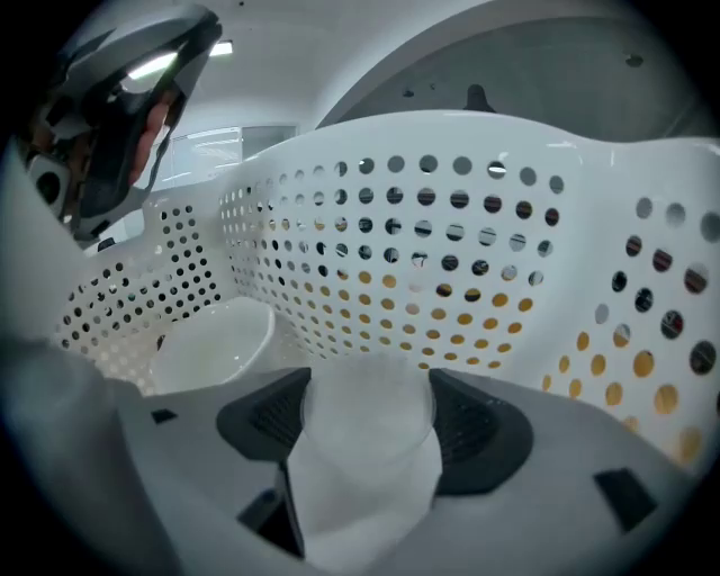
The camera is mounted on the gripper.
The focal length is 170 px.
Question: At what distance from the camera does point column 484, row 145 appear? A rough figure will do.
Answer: 2 in.

